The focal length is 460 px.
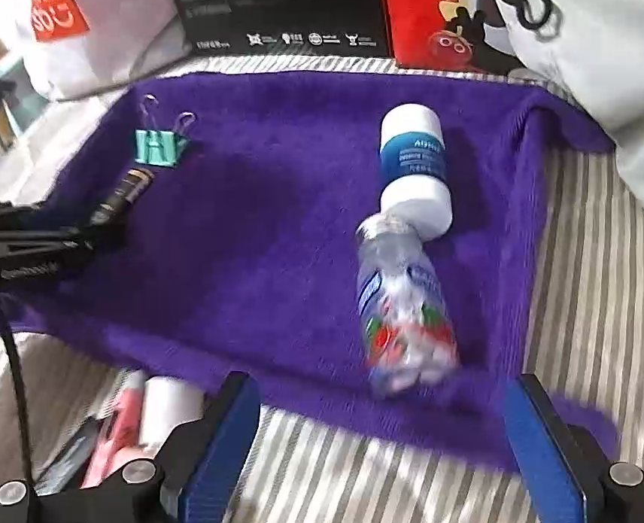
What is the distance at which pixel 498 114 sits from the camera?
0.818 feet

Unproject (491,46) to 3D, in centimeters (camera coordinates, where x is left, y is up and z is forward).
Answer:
(-11.5, 15.2, 28.3)

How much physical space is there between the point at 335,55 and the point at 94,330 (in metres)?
0.293

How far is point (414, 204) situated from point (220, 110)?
19.4cm

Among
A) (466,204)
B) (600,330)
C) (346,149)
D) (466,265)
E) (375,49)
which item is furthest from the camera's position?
(375,49)

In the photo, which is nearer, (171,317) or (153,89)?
(171,317)

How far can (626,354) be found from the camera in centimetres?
18.0

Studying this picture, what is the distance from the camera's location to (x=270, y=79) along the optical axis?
12.17 inches

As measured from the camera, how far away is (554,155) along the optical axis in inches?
10.16

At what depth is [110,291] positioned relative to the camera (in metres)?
0.275

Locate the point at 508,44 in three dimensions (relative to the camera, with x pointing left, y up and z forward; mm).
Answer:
(-125, 152, 275)

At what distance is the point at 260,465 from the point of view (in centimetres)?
19.8

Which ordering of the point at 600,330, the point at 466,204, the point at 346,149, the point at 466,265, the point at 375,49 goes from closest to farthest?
the point at 600,330
the point at 466,265
the point at 466,204
the point at 346,149
the point at 375,49

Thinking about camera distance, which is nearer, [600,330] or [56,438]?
[600,330]

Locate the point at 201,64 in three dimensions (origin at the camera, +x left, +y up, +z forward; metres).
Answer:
(0.127, 0.197, 0.428)

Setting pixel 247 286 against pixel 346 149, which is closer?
pixel 247 286

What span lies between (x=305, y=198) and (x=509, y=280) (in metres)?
0.137

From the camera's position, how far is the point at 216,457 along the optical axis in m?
0.086

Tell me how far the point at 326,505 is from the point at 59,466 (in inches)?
5.93

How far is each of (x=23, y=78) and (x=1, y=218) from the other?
377 millimetres

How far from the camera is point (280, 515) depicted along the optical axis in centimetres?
18.3

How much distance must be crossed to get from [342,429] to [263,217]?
0.145 metres

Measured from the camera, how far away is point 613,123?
0.190 meters
